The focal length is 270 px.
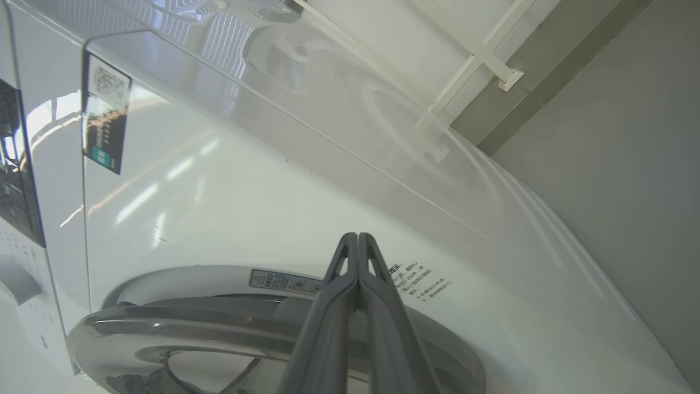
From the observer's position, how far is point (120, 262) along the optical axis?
19.6 cm

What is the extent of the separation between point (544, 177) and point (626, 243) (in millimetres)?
266

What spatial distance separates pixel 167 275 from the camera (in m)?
0.199

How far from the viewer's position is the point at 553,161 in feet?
2.334

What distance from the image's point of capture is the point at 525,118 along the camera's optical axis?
0.851 m

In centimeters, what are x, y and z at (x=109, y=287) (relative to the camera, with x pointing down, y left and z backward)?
(7.5, 19.3, -21.4)

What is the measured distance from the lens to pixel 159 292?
0.682 ft

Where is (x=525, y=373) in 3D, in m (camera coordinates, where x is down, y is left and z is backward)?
(0.165, -0.165, -0.242)

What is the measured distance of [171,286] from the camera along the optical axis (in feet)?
0.669

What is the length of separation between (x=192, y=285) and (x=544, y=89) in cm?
102.6

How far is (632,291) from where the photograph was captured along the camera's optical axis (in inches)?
17.18

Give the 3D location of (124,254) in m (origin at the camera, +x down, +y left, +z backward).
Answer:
(0.042, 0.159, -0.191)

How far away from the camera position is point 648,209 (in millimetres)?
480

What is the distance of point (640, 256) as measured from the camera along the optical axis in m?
0.458
